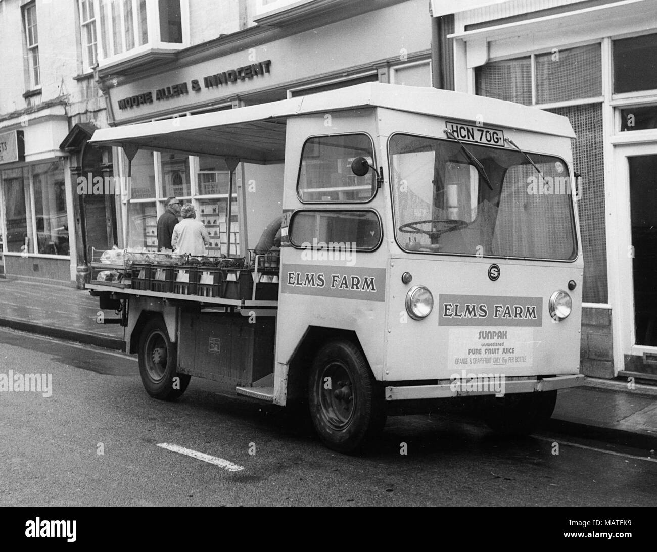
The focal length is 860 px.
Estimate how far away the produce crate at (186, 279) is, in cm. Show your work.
Edges: (188, 268), (188, 294)
Physical size ~ 24.4 cm
Size in the image = 294 - 268 = 26 px
Distance = focal length * physical size / size in the image = 860 * 24.4 / 26 = 807.1 cm
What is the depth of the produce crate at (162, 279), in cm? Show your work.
Edges: (165, 266), (165, 292)
Physical size ~ 25.7 cm
Size in the image = 292 - 266 = 26 px
Distance = focal length * physical size / size in the image = 860 * 25.7 / 26 = 850.1 cm
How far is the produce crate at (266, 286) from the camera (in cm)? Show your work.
Edges: (265, 273), (265, 300)
Physical size ~ 22.3 cm
Size in the image = 300 - 273 = 27 px
Distance = focal length * physical size / size in the image = 860 * 22.3 / 27 = 710.3 cm
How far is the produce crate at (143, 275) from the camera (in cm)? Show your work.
Edges: (142, 264), (142, 290)
Physical size ~ 26.3 cm
Size in the image = 290 - 264 = 26 px
Distance = focal length * physical size / size in the image = 860 * 26.3 / 26 = 869.9 cm
